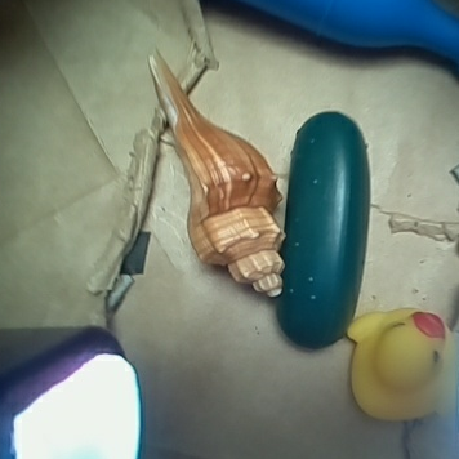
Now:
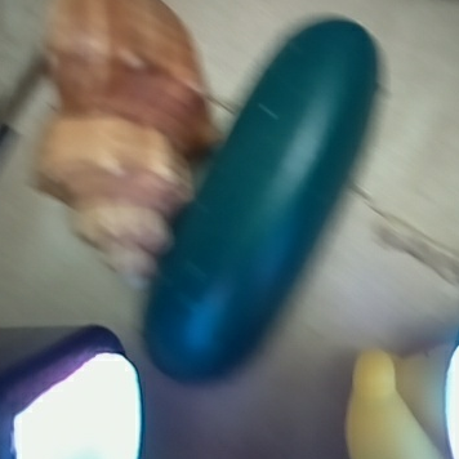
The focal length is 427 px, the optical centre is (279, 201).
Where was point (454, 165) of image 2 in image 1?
[419, 171]
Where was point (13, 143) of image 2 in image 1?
[146, 239]
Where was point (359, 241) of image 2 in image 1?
[378, 233]
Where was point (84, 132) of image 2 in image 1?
[227, 220]
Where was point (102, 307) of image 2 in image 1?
[240, 323]
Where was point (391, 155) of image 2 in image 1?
[380, 176]
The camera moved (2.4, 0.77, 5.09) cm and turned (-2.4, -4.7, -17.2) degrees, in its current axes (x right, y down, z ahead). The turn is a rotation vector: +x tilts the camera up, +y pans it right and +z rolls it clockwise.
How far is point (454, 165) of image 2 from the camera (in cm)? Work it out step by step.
Match in image 1: (419, 171)
Lens distortion: small
With the camera's turn undone = (419, 171) rotated by (2.4, 4.7, 17.2) degrees = (464, 202)
Shift in y = 202 − 165 = 37 px
Pixels from centre = 202 − 201 = 1 px
Depth = (focal length × move down − pixels from centre × move ahead) / shift = (427 × 0.77 − 1 × 5.09) / 37 = (328.79 − 5.09) / 37 = 323.7 / 37 = 8.7 cm
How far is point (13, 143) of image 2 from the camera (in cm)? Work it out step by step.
Match in image 1: (146, 239)
Lens distortion: too large to triangulate
Depth ≈ 8.4 cm
